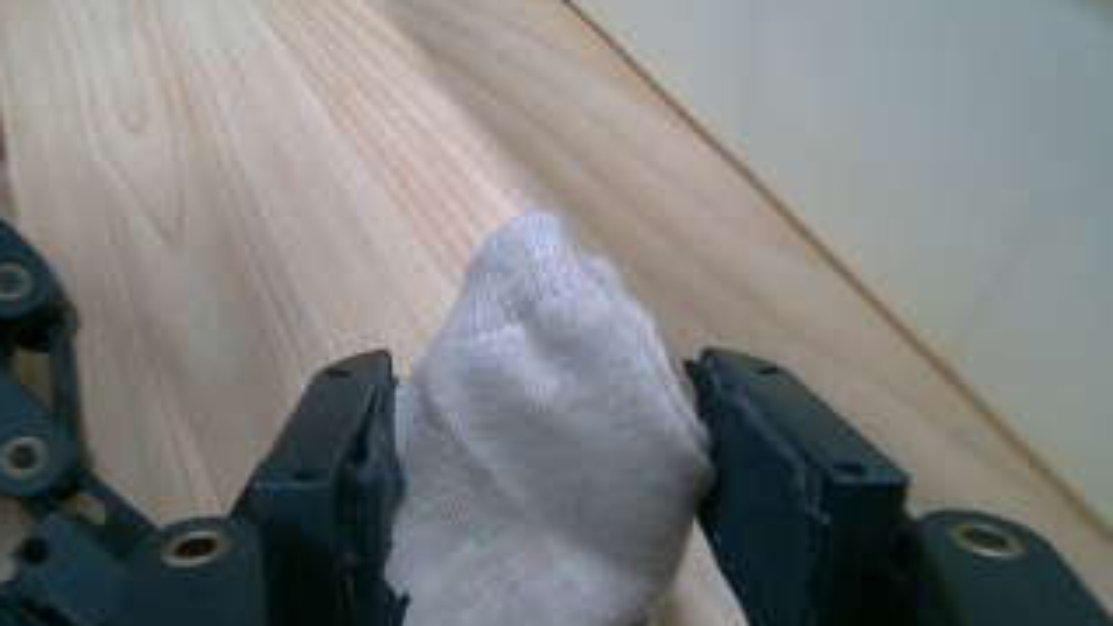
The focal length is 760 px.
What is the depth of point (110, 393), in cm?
16.5
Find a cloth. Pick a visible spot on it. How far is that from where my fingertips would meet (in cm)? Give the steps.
Where the fingertips would meet: at (542, 400), depth ≈ 11.2 cm
Cloth: at (551, 442), depth ≈ 8.1 cm
Ahead = object depth - fingertip depth = 8.1 - 11.2 = -3.1 cm
Right of the fingertips ≈ -0.1 cm
Down from the fingertips ≈ 0.3 cm
Total distance = sqrt(ahead^2 + right^2 + down^2) = sqrt((-3.1)^2 + (-0.1)^2 + 0.3^2) = 3.1 cm
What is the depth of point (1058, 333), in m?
0.10
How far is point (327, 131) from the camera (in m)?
0.20
